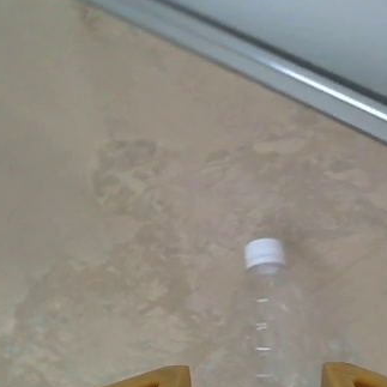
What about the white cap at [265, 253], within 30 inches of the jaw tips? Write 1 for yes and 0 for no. 1
